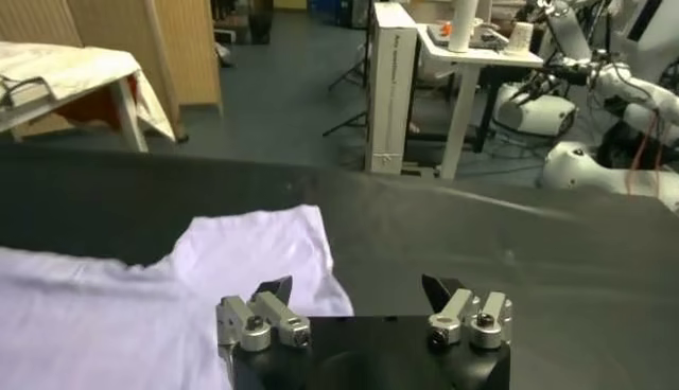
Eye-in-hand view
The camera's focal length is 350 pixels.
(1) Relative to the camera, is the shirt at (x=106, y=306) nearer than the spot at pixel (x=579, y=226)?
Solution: Yep.
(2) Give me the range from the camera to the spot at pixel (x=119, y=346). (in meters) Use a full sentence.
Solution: From the lens, the spot at pixel (x=119, y=346) is about 0.231 meters away.
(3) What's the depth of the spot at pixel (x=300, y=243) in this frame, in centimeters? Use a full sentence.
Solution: In this image, the depth of the spot at pixel (x=300, y=243) is roughly 30.2 centimeters.
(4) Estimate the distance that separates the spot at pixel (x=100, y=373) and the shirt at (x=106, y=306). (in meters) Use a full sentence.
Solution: The actual distance between the spot at pixel (x=100, y=373) and the shirt at (x=106, y=306) is close to 0.051 meters.
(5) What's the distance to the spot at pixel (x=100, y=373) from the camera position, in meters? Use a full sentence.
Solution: The camera is separated from the spot at pixel (x=100, y=373) by 0.218 meters.
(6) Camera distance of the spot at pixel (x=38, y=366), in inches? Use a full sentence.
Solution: The distance between the lens and the spot at pixel (x=38, y=366) is 8.6 inches.
